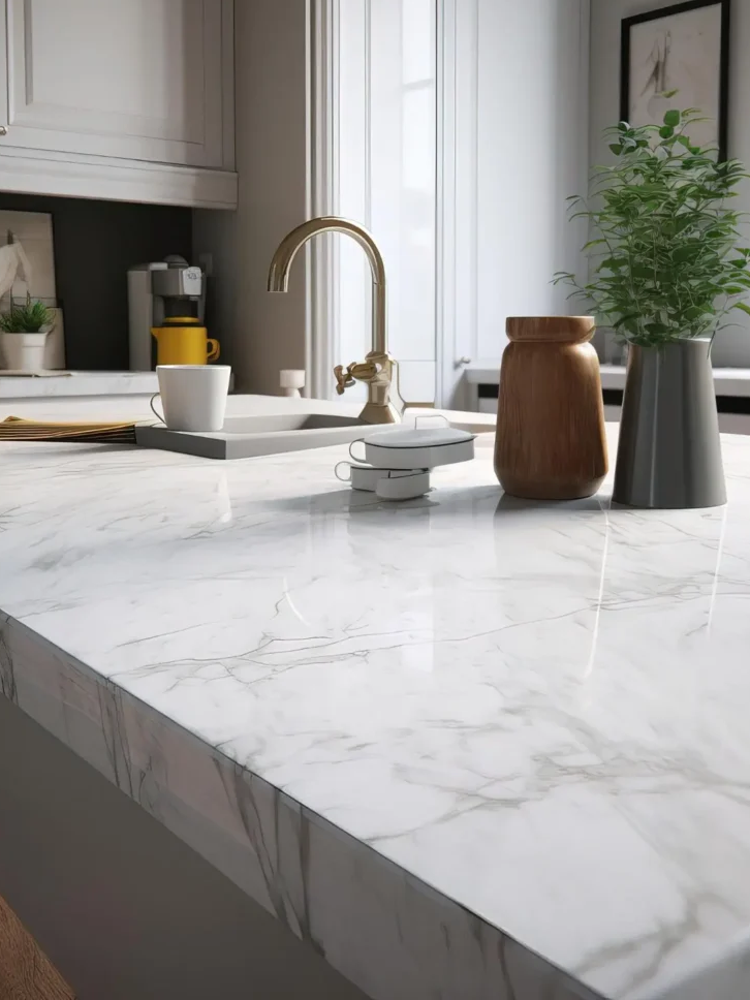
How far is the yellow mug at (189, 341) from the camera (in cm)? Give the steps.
Edge pixels: (155, 342), (218, 342)
True size ~ 18.9 cm
Size in pixels = 218 - 155 = 63 px
Focal length ~ 1070 px
Depth = focal length * true size / size in pixels = 1070 * 18.9 / 63 = 321.0 cm
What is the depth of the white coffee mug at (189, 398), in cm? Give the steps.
Edge pixels: (158, 394), (228, 394)
True size ~ 8.3 cm
Size in pixels = 228 - 158 = 70 px
Depth = focal length * true size / size in pixels = 1070 * 8.3 / 70 = 126.9 cm
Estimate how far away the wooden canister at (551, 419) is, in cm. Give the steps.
Edge pixels: (549, 315), (548, 500)
True size ~ 15.1 cm
Size in pixels = sqrt((549 - 548)**2 + (500 - 315)**2) = 185 px
Depth = focal length * true size / size in pixels = 1070 * 15.1 / 185 = 87.3 cm
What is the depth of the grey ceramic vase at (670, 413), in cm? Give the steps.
Edge pixels: (657, 346), (670, 510)
True size ~ 12.9 cm
Size in pixels = sqrt((670 - 657)**2 + (510 - 346)**2) = 165 px
Depth = focal length * true size / size in pixels = 1070 * 12.9 / 165 = 83.7 cm
